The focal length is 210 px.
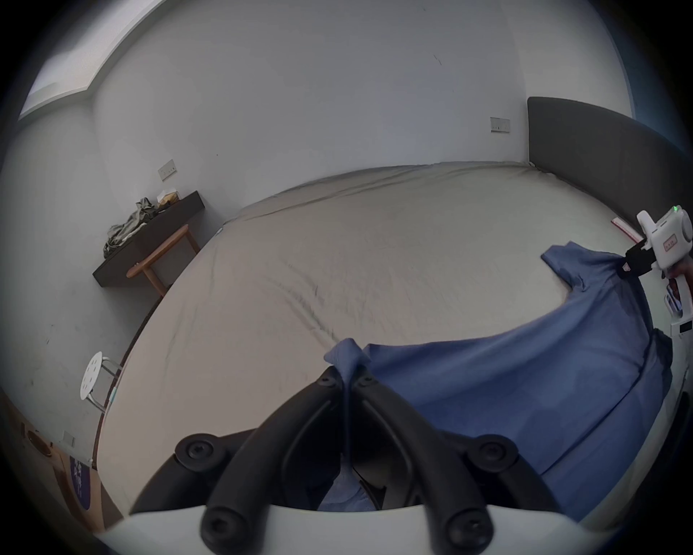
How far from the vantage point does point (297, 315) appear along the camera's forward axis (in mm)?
357

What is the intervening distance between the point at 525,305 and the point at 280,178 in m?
1.243

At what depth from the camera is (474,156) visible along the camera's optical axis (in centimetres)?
97.3

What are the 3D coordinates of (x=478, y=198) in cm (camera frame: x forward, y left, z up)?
(56.9, -44.3, 26.8)

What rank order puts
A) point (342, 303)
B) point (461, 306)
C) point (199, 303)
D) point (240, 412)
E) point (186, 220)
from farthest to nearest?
point (186, 220), point (199, 303), point (342, 303), point (461, 306), point (240, 412)

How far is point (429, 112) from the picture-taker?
83.3cm

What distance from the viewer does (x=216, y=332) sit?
365 millimetres

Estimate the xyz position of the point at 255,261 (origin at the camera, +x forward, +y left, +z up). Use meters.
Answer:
(0.551, 0.262, 0.048)

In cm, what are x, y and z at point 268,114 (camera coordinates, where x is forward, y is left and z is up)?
(82.9, 42.3, 88.7)

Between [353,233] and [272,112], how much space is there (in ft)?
3.035

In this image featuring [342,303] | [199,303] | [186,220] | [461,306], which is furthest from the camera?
[186,220]

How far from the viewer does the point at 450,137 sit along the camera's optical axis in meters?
0.913

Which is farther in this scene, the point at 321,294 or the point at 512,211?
the point at 512,211

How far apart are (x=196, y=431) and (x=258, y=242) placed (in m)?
0.583

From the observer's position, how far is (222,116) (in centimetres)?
78.7

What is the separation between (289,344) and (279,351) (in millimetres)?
21

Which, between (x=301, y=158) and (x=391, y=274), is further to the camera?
(x=301, y=158)

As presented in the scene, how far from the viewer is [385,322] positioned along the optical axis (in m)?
0.308

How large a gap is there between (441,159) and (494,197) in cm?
61.3

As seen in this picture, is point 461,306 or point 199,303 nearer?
point 461,306

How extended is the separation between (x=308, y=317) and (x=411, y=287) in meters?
0.188

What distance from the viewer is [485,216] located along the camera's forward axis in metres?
0.477

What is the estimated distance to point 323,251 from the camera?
19.76 inches
